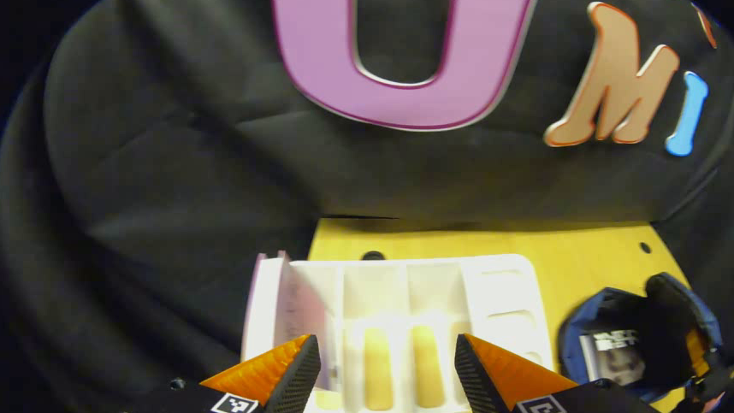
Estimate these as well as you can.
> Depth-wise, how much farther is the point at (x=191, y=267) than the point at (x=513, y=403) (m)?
0.384
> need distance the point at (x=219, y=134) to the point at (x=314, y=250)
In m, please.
0.342
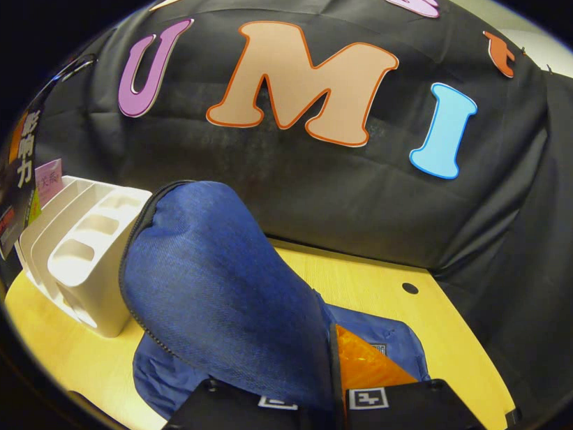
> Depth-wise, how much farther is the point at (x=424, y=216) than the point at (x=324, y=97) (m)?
0.122
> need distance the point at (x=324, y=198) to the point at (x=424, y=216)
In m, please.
0.279
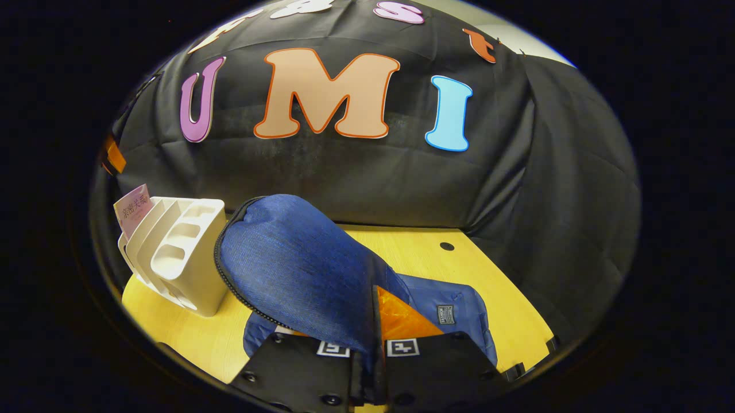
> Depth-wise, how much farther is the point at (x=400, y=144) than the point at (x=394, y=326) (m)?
0.384
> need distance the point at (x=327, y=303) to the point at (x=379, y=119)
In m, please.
0.468
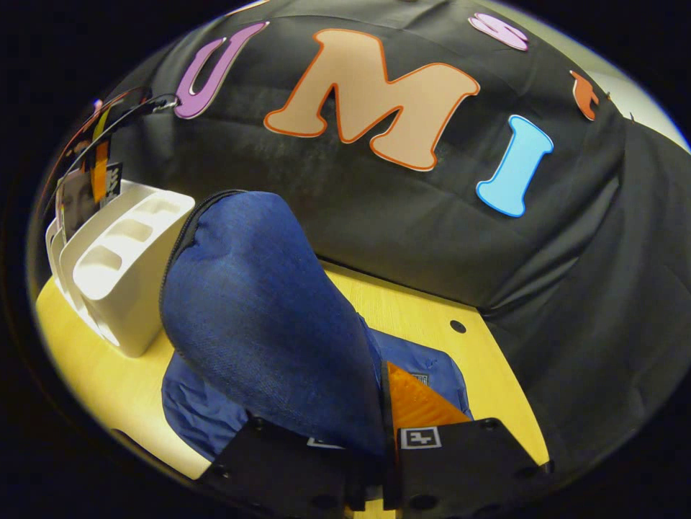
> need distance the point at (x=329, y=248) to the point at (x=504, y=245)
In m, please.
0.441
